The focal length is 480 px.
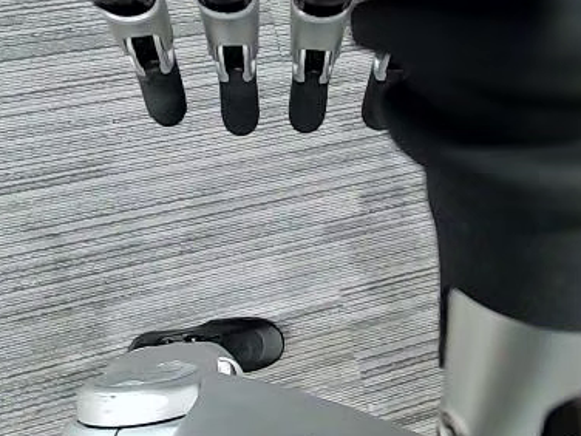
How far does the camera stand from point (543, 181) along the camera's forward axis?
0.050m

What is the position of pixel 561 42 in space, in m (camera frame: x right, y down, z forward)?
(0.023, -0.015, 0.042)

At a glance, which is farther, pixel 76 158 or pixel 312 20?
pixel 76 158

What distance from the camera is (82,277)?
586 mm

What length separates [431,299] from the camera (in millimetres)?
628

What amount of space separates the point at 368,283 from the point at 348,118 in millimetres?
227

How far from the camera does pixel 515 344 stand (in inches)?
2.60

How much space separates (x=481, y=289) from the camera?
0.065m

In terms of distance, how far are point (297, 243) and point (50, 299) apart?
0.302 meters

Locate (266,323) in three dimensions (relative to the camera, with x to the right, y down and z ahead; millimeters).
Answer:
(-30, 129, 583)

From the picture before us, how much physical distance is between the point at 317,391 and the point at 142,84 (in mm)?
498

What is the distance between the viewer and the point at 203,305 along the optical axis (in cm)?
59.3

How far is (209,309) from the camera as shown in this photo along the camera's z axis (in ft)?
1.943

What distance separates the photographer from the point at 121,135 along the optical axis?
2.039 feet

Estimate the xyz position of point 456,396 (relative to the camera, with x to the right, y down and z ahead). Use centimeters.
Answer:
(2.9, 3.1, 8.3)

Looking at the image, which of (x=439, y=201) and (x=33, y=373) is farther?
(x=33, y=373)

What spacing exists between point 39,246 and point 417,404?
0.502 m

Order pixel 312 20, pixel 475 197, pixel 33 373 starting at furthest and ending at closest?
1. pixel 33 373
2. pixel 312 20
3. pixel 475 197

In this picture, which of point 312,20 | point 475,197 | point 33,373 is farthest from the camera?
point 33,373

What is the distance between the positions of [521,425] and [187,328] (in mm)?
538

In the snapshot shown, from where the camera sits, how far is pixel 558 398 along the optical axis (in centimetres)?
7.0

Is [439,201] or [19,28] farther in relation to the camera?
[19,28]

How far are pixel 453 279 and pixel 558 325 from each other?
0.014m
